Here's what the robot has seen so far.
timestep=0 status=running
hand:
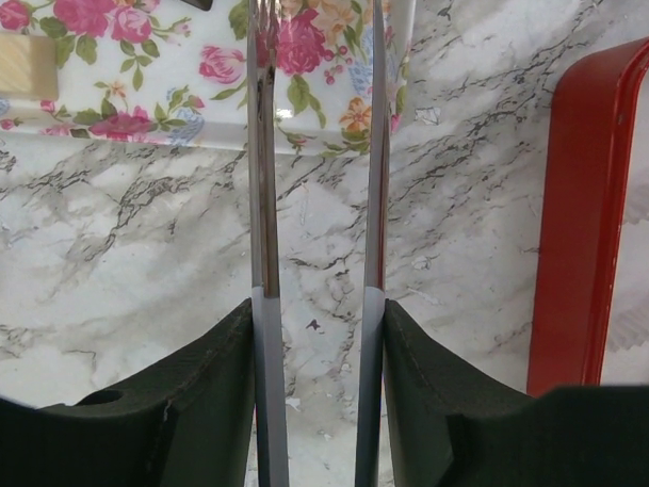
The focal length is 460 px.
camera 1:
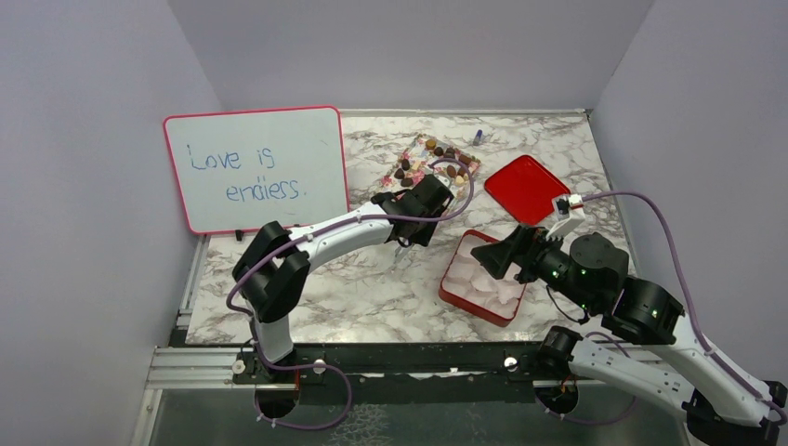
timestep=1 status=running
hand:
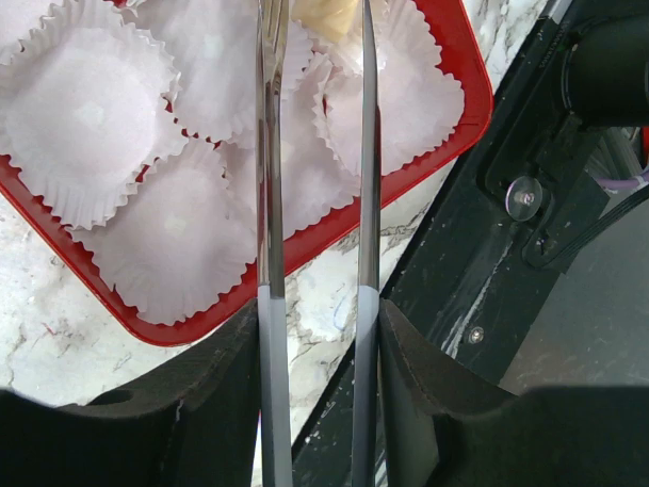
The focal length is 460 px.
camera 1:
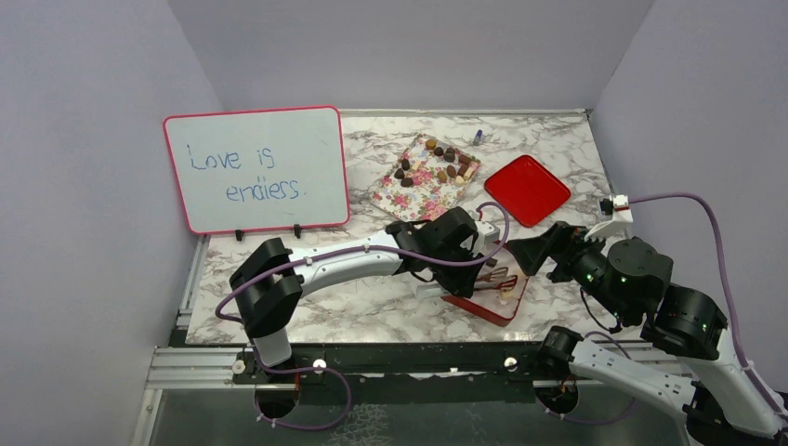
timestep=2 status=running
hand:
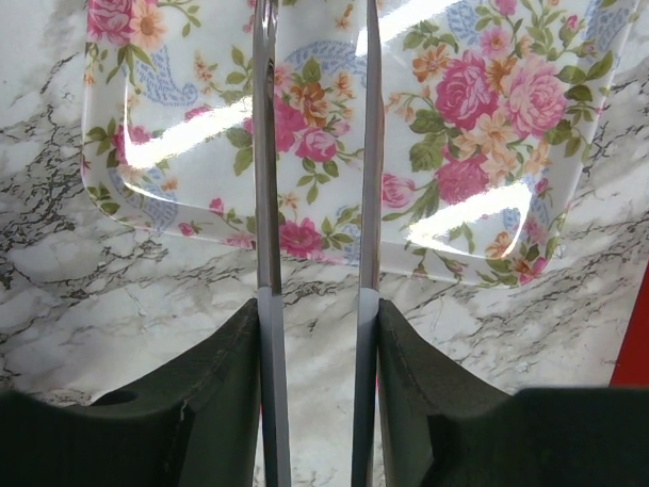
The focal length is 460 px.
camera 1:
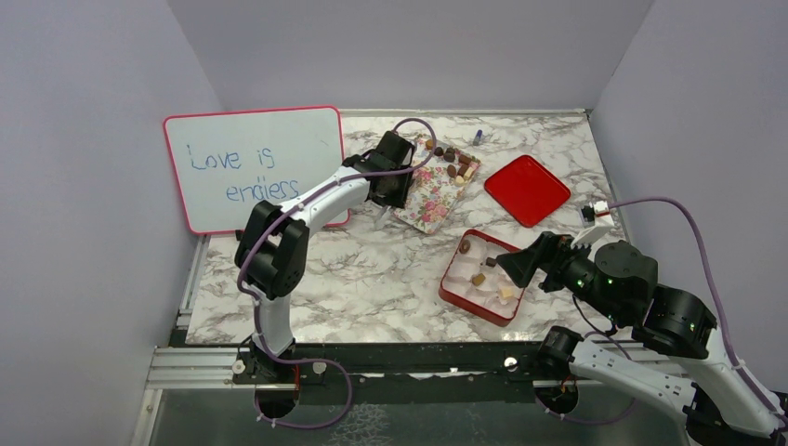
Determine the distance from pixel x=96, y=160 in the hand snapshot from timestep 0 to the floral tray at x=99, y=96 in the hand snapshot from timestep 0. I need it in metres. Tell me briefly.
approx 0.029 m
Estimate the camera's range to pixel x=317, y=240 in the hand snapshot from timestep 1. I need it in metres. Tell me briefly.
It's about 0.203 m away.
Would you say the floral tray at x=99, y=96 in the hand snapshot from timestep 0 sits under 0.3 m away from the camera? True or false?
True.
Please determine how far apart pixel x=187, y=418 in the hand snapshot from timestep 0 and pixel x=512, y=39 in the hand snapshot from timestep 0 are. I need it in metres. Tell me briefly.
0.198 m or so.
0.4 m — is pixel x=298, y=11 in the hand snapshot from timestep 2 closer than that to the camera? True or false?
True.
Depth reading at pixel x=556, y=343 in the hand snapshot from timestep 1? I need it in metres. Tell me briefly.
0.346 m.
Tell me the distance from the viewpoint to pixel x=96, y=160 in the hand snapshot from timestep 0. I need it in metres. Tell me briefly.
0.220 m, roughly.
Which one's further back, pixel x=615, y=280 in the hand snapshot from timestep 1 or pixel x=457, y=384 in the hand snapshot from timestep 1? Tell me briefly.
Looks like pixel x=615, y=280 in the hand snapshot from timestep 1.
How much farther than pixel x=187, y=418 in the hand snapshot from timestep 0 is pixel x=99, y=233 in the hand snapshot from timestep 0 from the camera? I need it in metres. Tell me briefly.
Pixel x=99, y=233 in the hand snapshot from timestep 0 is 0.158 m farther back.
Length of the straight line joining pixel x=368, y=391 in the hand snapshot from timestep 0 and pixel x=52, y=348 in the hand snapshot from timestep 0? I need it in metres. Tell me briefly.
The distance is about 0.197 m.
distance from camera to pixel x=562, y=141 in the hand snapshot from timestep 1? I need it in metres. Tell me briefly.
Around 0.292 m.
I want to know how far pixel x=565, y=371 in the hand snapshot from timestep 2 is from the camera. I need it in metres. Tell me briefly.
Somewhere near 0.255 m.
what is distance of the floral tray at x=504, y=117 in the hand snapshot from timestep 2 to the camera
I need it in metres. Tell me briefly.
It's 0.210 m away.
